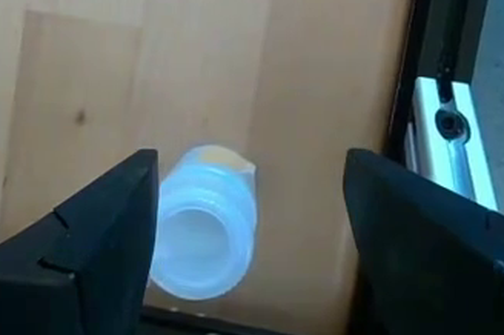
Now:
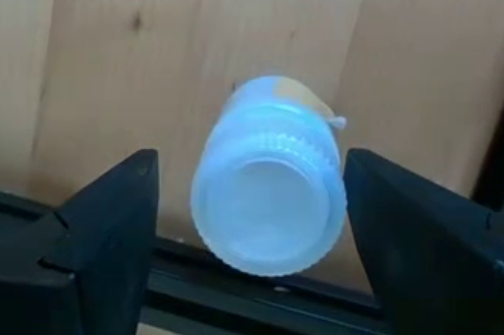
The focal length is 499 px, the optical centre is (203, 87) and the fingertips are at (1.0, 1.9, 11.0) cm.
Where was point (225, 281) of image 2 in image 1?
[169, 332]
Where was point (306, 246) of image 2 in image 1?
[221, 277]
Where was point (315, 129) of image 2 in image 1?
[234, 187]
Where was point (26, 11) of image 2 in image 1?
out of view
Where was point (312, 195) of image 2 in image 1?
[228, 239]
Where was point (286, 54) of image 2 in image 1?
[202, 136]
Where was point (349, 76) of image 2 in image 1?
[253, 149]
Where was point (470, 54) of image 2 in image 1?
[345, 126]
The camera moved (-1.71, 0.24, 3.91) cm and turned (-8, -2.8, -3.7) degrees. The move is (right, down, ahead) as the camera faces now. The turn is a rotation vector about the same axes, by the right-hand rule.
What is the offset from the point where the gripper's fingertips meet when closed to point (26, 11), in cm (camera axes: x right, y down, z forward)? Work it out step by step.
In image 1: out of view, so can't triangulate
Depth by eye ≈ 16.2 cm
Right of the camera = (x - centre x) · depth / focal length = (26 - 203) · 16.2 / 499 = -5.7 cm
Down from the camera = (y - centre y) · depth / focal length = (11 - 87) · 16.2 / 499 = -2.5 cm
Offset = (right, down, depth) - fingertips = (-5.7, -2.5, 16.2) - (1.0, 1.9, 11.0) = (-6.7, -4.4, 5.2) cm
Between the fingers? no
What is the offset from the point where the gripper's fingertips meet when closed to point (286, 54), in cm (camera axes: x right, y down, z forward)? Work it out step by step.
In image 1: (202, 136)
Lens distortion: small
Corrected for the turn = (202, 136) rotated by (8, 2.8, 3.7) degrees = (225, 67)
Parallax in x = 225 - 286 = -61 px
Pixels from centre = 225 - 203 = 22 px
Depth = (focal length · move right - pixels from centre · move ahead) / parallax = (499 · (-1.71) - 22 · 3.91) / (-61) = (-853.29 - 86.02) / (-61) = -939.31 / (-61) = 15.4 cm
Right of the camera = (x - centre x) · depth / focal length = (286 - 203) · 15.4 / 499 = 2.6 cm
Down from the camera = (y - centre y) · depth / focal length = (54 - 87) · 15.4 / 499 = -1.0 cm
Offset = (right, down, depth) - fingertips = (2.6, -1.0, 15.4) - (1.0, 1.9, 11.0) = (1.6, -2.9, 4.4) cm
Between the fingers? no
